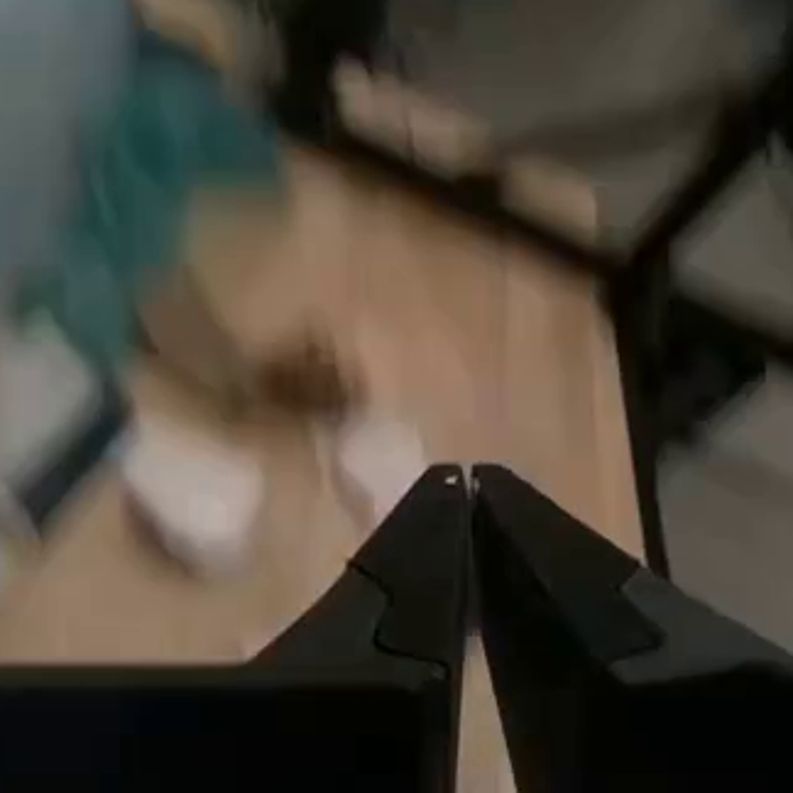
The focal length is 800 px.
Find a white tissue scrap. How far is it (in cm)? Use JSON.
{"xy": [194, 478], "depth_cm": 43.2}
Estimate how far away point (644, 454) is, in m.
0.638
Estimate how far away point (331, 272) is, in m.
0.609
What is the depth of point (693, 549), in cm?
184.4
